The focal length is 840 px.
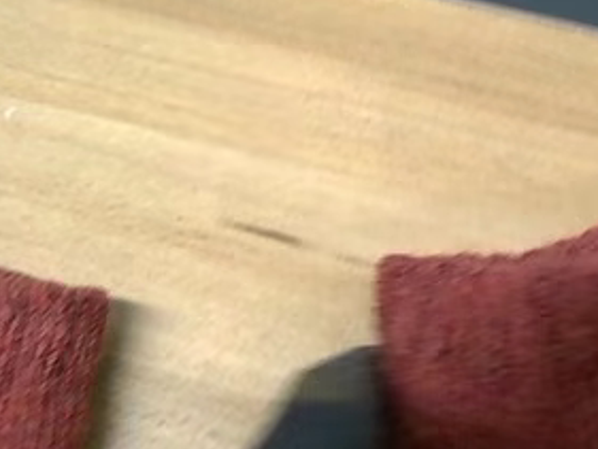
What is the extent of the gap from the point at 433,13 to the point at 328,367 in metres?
0.079

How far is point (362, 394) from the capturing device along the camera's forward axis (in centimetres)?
7.9

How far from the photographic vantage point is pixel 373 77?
13.7 cm

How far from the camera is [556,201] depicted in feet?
0.395

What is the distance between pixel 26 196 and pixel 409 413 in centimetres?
6.6

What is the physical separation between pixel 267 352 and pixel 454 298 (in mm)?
30

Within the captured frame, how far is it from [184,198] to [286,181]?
0.015m

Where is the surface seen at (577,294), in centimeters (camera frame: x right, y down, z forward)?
(3.2, 0.8, 9.2)

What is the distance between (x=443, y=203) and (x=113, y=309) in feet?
0.163

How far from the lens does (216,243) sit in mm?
123

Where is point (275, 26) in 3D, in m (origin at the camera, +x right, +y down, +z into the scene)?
(-0.003, -0.032, 0.142)

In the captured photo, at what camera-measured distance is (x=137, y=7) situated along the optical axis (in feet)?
0.473

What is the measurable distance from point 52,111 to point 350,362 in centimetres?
7.1

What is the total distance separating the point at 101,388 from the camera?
0.361ft

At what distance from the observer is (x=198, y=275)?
0.393 ft

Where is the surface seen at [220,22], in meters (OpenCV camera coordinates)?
(-0.012, -0.033, 0.142)

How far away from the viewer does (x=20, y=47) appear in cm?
14.1

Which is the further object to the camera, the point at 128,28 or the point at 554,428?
the point at 128,28

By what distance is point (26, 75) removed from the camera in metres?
0.138
